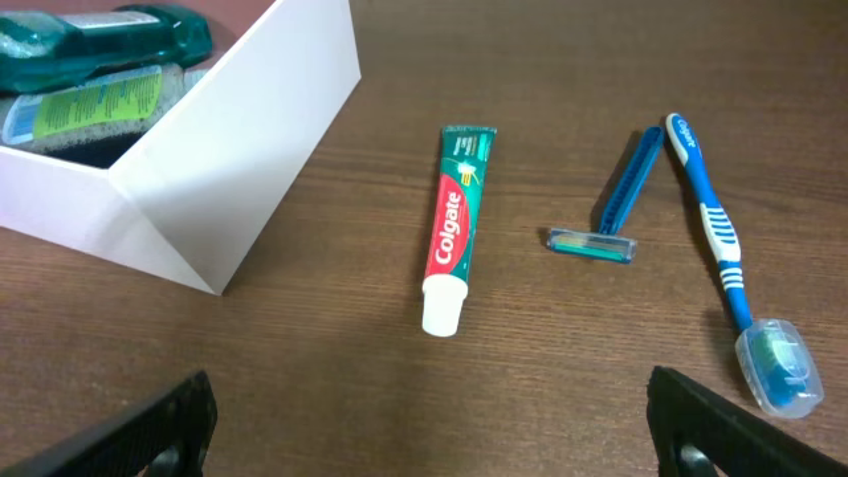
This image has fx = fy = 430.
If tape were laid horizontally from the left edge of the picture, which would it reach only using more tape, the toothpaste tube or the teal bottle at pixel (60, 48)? the toothpaste tube
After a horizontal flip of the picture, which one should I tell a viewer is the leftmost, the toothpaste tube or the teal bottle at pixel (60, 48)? the toothpaste tube
